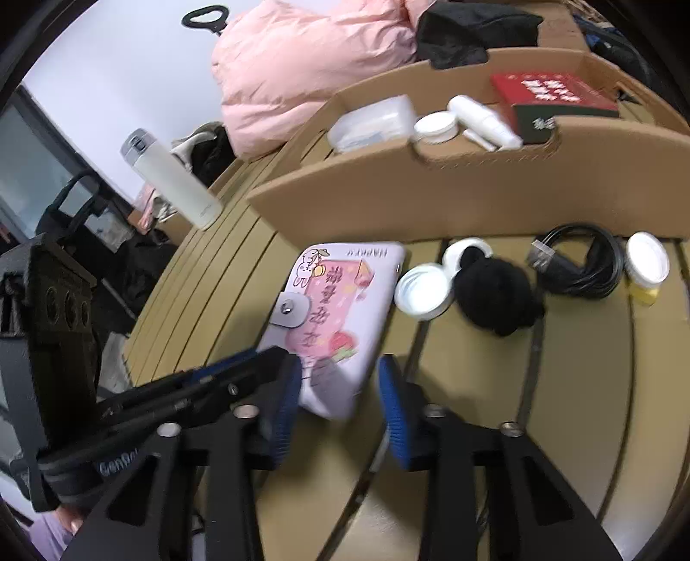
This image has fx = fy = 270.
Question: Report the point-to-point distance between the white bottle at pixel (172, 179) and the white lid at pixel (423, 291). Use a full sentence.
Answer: Between the white bottle at pixel (172, 179) and the white lid at pixel (423, 291), the distance is 41.5 centimetres.

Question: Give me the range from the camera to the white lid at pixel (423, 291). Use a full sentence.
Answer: The distance between the lens and the white lid at pixel (423, 291) is 13.0 centimetres.

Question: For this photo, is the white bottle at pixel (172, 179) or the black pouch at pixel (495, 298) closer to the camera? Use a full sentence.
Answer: From the camera's viewpoint, the closer of the white bottle at pixel (172, 179) and the black pouch at pixel (495, 298) is the black pouch.

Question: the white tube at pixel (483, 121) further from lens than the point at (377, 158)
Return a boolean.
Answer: true

